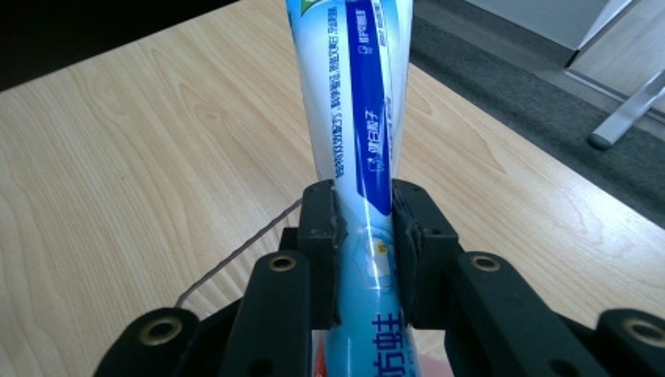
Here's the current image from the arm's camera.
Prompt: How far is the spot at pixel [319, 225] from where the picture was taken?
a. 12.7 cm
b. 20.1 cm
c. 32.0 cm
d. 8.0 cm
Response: d. 8.0 cm

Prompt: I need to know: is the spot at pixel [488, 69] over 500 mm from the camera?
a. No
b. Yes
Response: b. Yes

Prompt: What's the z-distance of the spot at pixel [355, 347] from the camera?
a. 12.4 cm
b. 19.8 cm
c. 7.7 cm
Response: c. 7.7 cm

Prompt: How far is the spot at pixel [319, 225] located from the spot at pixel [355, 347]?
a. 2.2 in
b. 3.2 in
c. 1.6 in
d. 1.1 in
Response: d. 1.1 in

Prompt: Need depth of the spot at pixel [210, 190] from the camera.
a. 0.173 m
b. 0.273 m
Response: b. 0.273 m

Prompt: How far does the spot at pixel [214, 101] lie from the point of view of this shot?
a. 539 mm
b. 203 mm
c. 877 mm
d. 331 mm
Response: d. 331 mm

